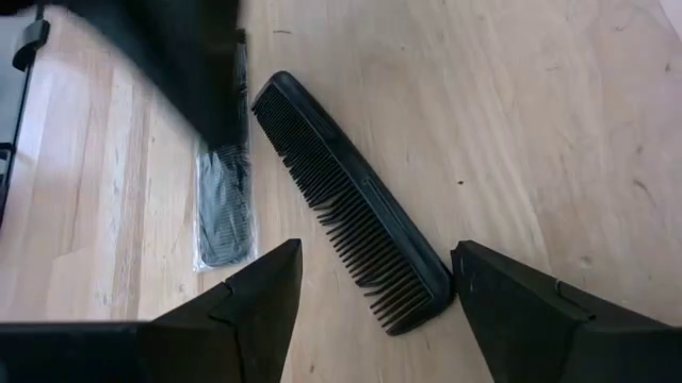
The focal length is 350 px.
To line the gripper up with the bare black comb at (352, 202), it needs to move 8 millimeters to the left.
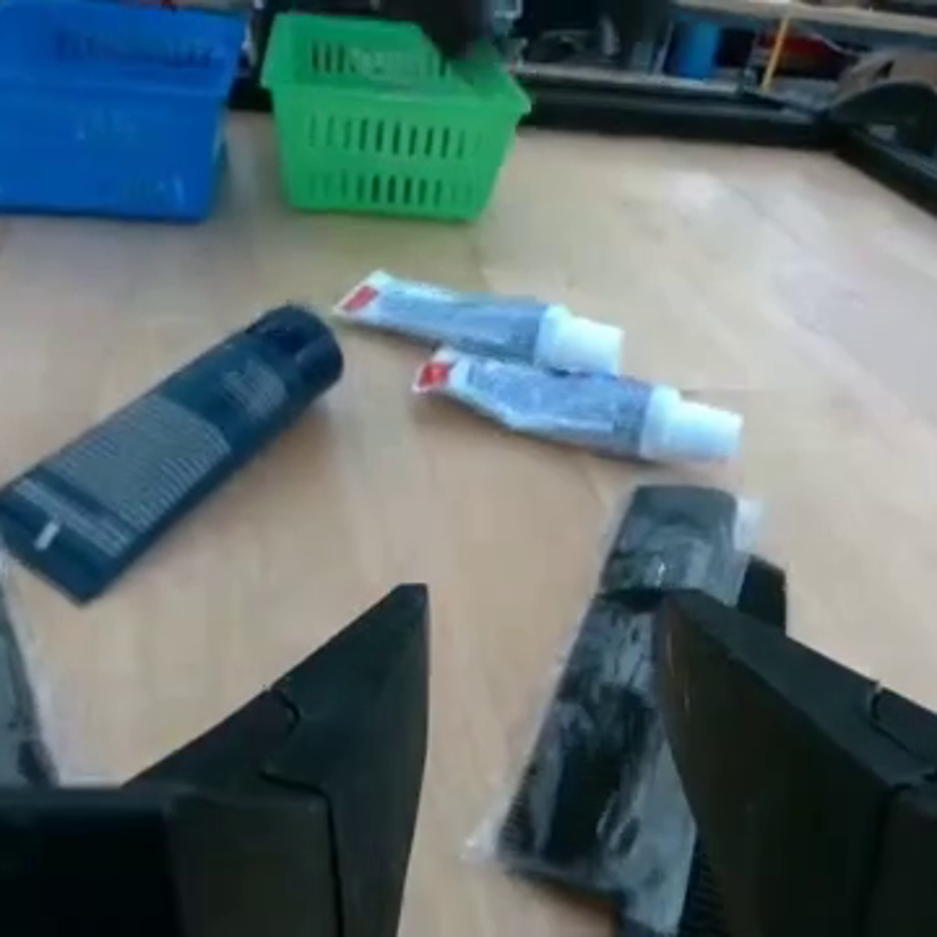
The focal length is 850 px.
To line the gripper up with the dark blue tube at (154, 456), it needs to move 87 millimeters to the left.
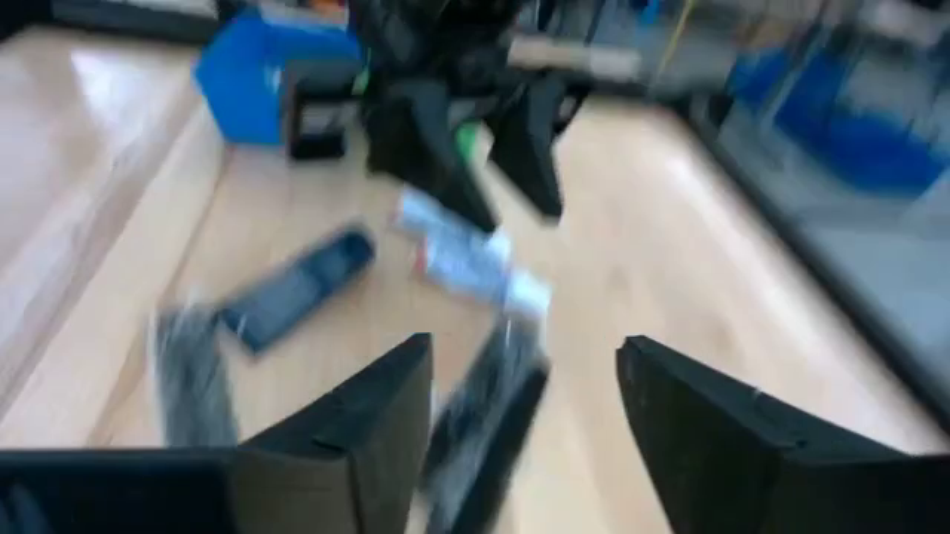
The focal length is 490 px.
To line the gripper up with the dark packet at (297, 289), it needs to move 119 millimeters to the left.
